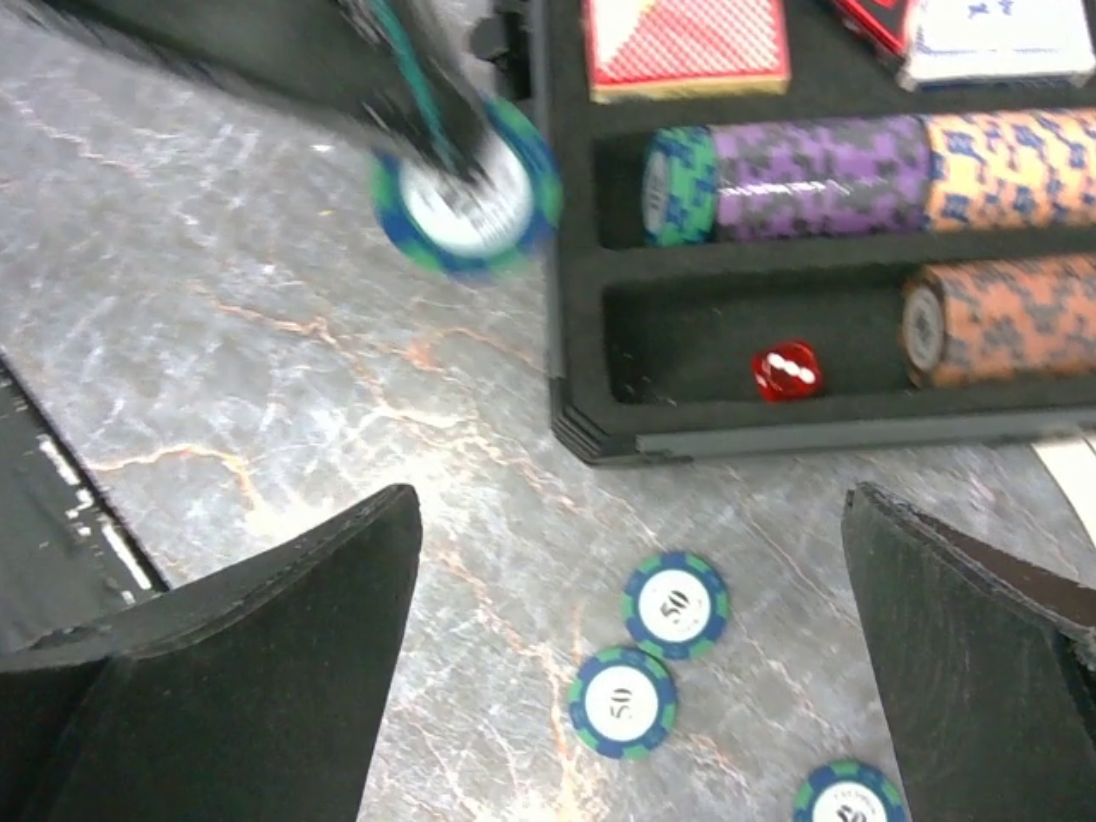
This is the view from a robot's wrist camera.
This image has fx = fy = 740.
open gripper how much for the chip at pixel (x=624, y=694) in centimeters? A rough figure will do. -> 4
